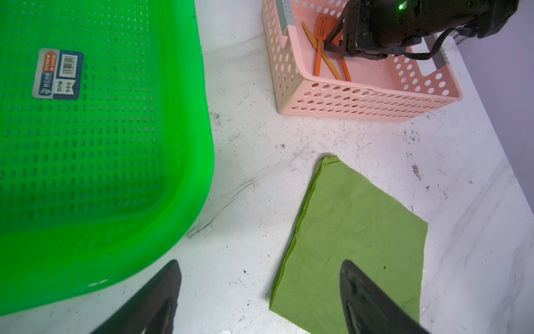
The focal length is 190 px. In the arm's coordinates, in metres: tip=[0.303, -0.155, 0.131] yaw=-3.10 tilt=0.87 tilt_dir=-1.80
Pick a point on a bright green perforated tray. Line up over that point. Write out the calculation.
Bright green perforated tray: at (106, 160)
Spot straight below the gripper: (226, 257)
Offset right in the image ≈ -0.124 m
Offset up in the image ≈ 0.084 m
Image right, in the arm's axes = (cos(yaw), sin(yaw)) = (cos(-3.10), sin(-3.10)) = (-0.999, -0.042)
Image up, in the arm's axes = (-sin(yaw), cos(yaw)) = (0.042, -0.999)
Move = offset right × image right + offset up × image up = -0.124 × (-0.999, -0.042) + 0.084 × (0.042, -0.999) = (0.127, -0.079) m
Target = tip + move = (0.303, -0.155) + (0.127, -0.079) = (0.430, -0.234) m
Distance to move = √(0.127² + (-0.079)²) = 0.150 m
Lined up to begin with (within 0.02 m)? 0.150 ≥ 0.02, so no
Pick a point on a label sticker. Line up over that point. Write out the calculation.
Label sticker: at (58, 72)
Spot straight below the gripper: (226, 257)
Offset right in the image ≈ -0.182 m
Offset up in the image ≈ 0.166 m
Image right, in the arm's axes = (cos(yaw), sin(yaw)) = (cos(-3.10), sin(-3.10)) = (-0.999, -0.042)
Image up, in the arm's axes = (-sin(yaw), cos(yaw)) = (0.042, -0.999)
Move = offset right × image right + offset up × image up = -0.182 × (-0.999, -0.042) + 0.166 × (0.042, -0.999) = (0.189, -0.158) m
Target = tip + move = (0.303, -0.155) + (0.189, -0.158) = (0.492, -0.313) m
Distance to move = √(0.189² + (-0.158)²) = 0.246 m
Lined up to begin with (within 0.02 m)? 0.246 ≥ 0.02, so no
